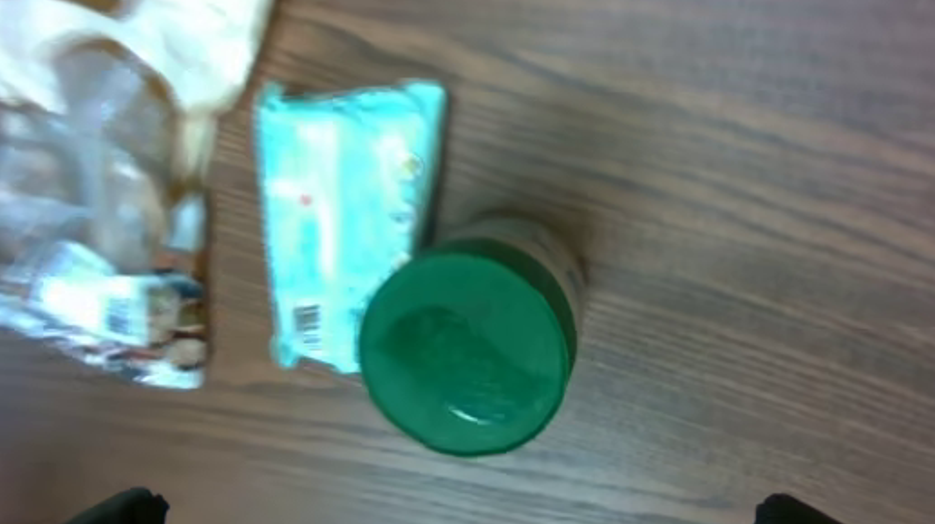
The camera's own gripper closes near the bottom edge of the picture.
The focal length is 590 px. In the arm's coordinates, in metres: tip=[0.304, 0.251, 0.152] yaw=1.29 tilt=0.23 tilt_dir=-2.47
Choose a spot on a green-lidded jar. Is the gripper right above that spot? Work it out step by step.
Green-lidded jar: pixel (467, 351)
Spot straight below the gripper: (525, 352)
Offset right in the picture ~ -0.016 m
Offset up in the picture ~ -0.002 m
Picture right, in the arm's axes = (cos(yaw), sin(yaw)) = (cos(1.29), sin(1.29)) = (0.277, 0.961)
Picture up, in the arm's axes = (-sin(yaw), cos(yaw)) = (-0.961, 0.277)
Move = offset right * picture right + offset up * picture up = -0.016 * (0.277, 0.961) + (-0.002) * (-0.961, 0.277) = (-0.003, -0.016) m
Target = tip + move = (0.304, 0.251) + (-0.003, -0.016) = (0.301, 0.235) m
Distance to move = sqrt((-0.003)**2 + (-0.016)**2) = 0.016 m
Lined up (within 0.02 m)? 0.016 < 0.02, so yes
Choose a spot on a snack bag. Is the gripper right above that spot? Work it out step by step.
Snack bag: pixel (62, 255)
Spot straight below the gripper: (525, 352)
Offset right in the picture ~ -0.214 m
Offset up in the picture ~ 0.006 m
Picture right, in the arm's axes = (cos(yaw), sin(yaw)) = (cos(1.29), sin(1.29)) = (0.277, 0.961)
Picture up, in the arm's axes = (-sin(yaw), cos(yaw)) = (-0.961, 0.277)
Move = offset right * picture right + offset up * picture up = -0.214 * (0.277, 0.961) + 0.006 * (-0.961, 0.277) = (-0.065, -0.204) m
Target = tip + move = (0.304, 0.251) + (-0.065, -0.204) = (0.239, 0.047) m
Distance to move = sqrt((-0.065)**2 + (-0.204)**2) = 0.214 m
Lined up (within 0.02 m)? 0.214 >= 0.02, so no
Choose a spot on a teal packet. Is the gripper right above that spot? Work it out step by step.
Teal packet: pixel (342, 219)
Spot straight below the gripper: (525, 352)
Offset right in the picture ~ -0.080 m
Offset up in the picture ~ 0.026 m
Picture right, in the arm's axes = (cos(yaw), sin(yaw)) = (cos(1.29), sin(1.29)) = (0.277, 0.961)
Picture up, in the arm's axes = (-sin(yaw), cos(yaw)) = (-0.961, 0.277)
Move = offset right * picture right + offset up * picture up = -0.080 * (0.277, 0.961) + 0.026 * (-0.961, 0.277) = (-0.047, -0.070) m
Target = tip + move = (0.304, 0.251) + (-0.047, -0.070) = (0.257, 0.181) m
Distance to move = sqrt((-0.047)**2 + (-0.070)**2) = 0.084 m
Lined up (within 0.02 m)? 0.084 >= 0.02, so no
